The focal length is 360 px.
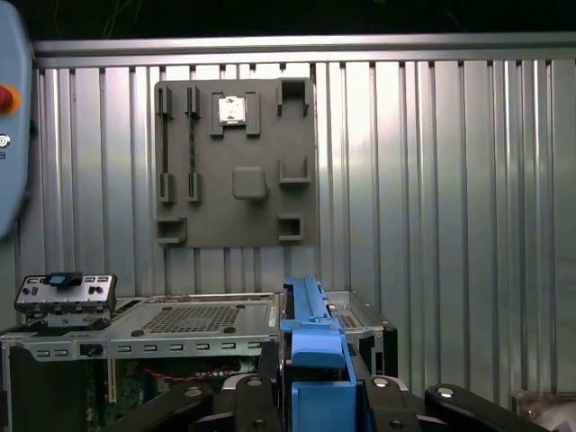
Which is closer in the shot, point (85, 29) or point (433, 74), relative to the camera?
point (433, 74)

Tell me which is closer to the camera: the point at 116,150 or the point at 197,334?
the point at 197,334

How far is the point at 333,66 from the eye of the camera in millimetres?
474

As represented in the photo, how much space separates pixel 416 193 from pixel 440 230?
0.06m

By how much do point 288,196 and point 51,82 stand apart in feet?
1.15

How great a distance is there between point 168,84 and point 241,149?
0.13 metres

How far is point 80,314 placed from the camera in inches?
13.53

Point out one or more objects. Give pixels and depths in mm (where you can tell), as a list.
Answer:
- disk (310, 325): 141 mm
- plate (235, 166)

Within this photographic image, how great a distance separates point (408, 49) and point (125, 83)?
1.251 ft

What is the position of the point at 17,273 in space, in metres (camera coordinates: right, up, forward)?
(-0.360, -0.070, 0.469)

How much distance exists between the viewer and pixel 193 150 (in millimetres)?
456

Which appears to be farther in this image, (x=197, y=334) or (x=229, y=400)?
(x=197, y=334)

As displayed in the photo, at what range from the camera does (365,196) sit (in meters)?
0.48

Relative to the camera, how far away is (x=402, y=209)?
1.566 feet

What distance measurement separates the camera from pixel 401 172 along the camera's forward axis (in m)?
0.48

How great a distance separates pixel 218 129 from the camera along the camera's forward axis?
45.3 cm

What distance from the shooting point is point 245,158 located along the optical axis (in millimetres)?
462

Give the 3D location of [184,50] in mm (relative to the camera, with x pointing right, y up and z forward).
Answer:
(-139, 227, 472)
